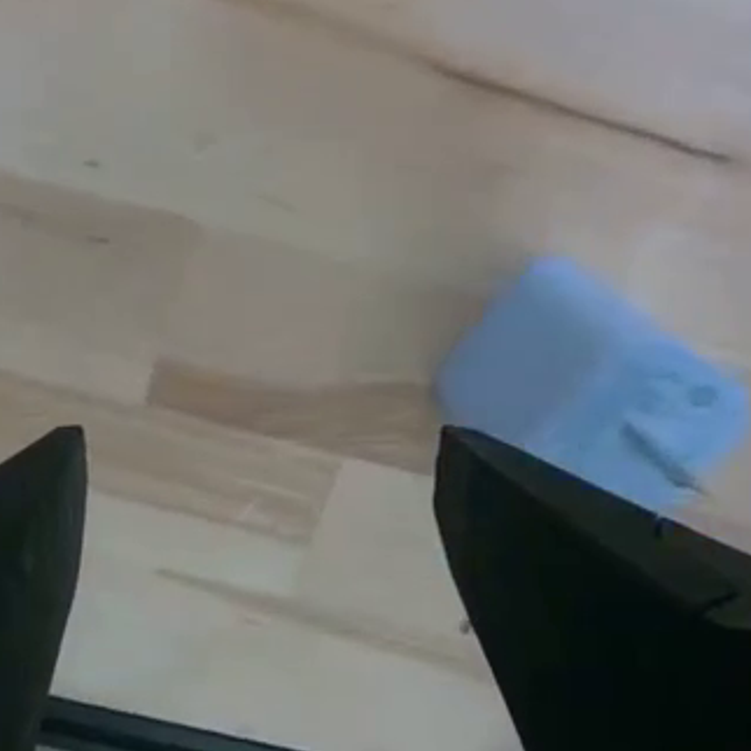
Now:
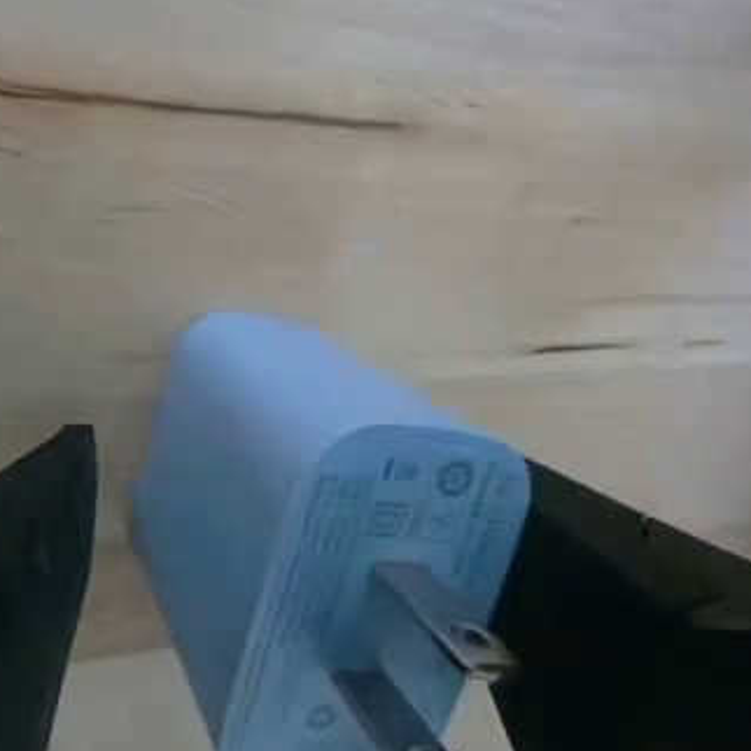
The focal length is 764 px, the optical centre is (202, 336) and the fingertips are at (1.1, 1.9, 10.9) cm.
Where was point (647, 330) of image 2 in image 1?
out of view
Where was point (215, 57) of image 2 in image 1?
[606, 81]
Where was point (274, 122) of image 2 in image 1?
[631, 135]
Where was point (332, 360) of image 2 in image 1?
[627, 307]
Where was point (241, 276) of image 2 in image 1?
[574, 235]
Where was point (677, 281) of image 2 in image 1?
out of view
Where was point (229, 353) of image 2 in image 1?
[556, 282]
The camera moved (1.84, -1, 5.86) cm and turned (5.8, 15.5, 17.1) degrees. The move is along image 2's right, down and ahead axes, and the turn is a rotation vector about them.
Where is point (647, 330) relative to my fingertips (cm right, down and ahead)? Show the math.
Same point in image 1: out of view, so can't triangulate
Depth ≈ 13.4 cm
Right of the camera = (x - centre x) · depth / focal length = (647 - 202) · 13.4 / 764 = 7.8 cm
Down from the camera = (y - centre y) · depth / focal length = (330 - 336) · 13.4 / 764 = -0.1 cm
Offset = (right, down, depth) - fingertips = (7.8, -0.1, 13.4) - (1.1, 1.9, 10.9) = (6.7, -2.0, 2.5) cm
Between the fingers? no
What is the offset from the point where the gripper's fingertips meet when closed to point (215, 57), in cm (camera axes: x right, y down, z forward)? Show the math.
Same point in image 1: (606, 81)
Lens distortion: too large to triangulate
Depth ≈ 9.8 cm
Right of the camera = (x - centre x) · depth / focal length = (215 - 202) · 9.8 / 764 = 0.2 cm
Down from the camera = (y - centre y) · depth / focal length = (57 - 336) · 9.8 / 764 = -3.6 cm
Offset = (right, down, depth) - fingertips = (0.2, -3.6, 9.8) - (1.1, 1.9, 10.9) = (-0.9, -5.5, -1.1) cm
Between the fingers? no
